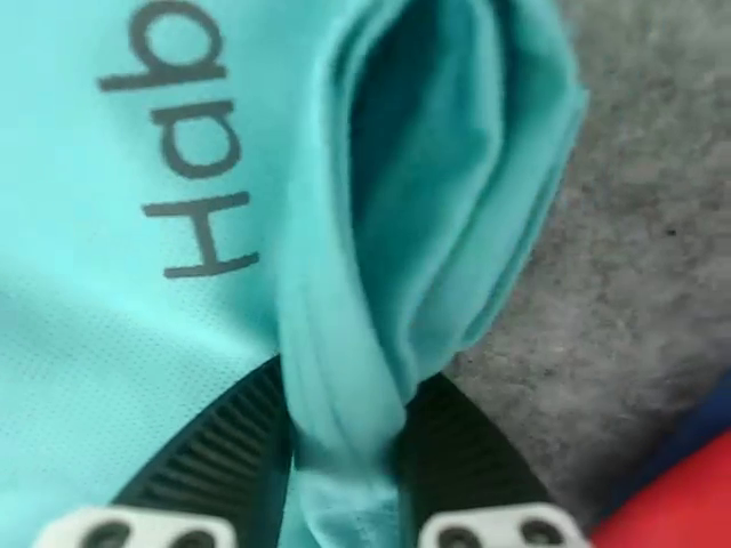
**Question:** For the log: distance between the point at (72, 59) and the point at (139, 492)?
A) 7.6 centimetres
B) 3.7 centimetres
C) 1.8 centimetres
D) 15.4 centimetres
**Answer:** A

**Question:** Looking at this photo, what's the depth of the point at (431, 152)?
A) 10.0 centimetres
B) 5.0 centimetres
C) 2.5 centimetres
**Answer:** A

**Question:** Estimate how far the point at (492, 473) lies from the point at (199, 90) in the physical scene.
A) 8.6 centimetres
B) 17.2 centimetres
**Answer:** A

